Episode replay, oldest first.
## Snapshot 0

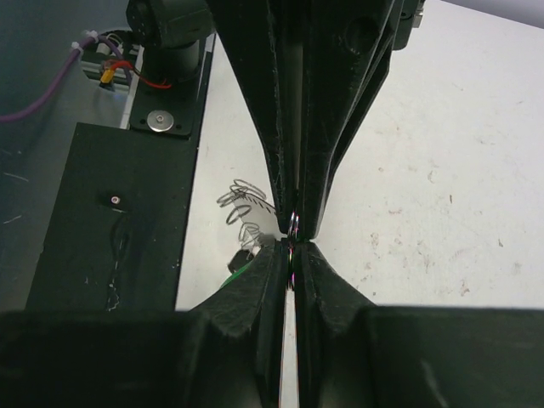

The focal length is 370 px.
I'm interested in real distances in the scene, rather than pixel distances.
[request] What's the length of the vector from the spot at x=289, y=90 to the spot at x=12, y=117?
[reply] 42.2 cm
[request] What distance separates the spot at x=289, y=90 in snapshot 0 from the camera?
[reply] 10.7 cm
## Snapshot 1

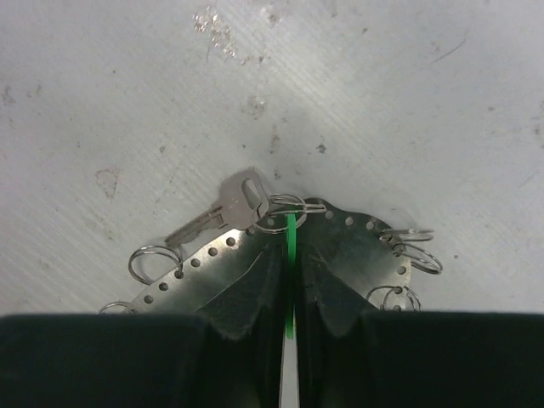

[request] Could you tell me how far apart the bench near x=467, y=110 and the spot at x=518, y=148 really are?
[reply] 3.0 cm
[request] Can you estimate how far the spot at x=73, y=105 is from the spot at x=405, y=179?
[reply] 14.7 cm
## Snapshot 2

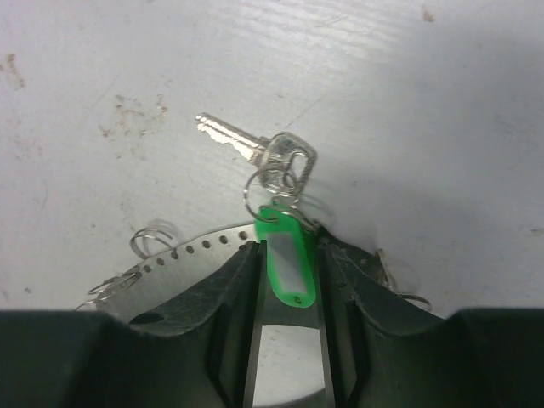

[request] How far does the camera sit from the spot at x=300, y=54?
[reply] 13.7 cm
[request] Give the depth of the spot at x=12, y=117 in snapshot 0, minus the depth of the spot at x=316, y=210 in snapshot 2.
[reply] 25.8 cm
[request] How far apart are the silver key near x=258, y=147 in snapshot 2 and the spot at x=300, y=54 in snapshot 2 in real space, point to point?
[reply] 4.0 cm
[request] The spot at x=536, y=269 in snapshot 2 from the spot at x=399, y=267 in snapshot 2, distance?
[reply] 5.1 cm
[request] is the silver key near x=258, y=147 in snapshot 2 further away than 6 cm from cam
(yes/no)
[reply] yes
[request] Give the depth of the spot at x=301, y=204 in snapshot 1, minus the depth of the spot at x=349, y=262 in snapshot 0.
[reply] -27.3 cm
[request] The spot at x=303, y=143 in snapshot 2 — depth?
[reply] 14.8 cm
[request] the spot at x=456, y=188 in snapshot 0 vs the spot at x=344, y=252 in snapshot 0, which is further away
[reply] the spot at x=456, y=188 in snapshot 0
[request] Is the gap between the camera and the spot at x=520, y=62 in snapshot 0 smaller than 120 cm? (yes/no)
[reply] yes
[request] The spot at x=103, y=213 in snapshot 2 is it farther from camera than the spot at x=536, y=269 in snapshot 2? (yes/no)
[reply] yes
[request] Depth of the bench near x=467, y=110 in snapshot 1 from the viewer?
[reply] 15.5 cm
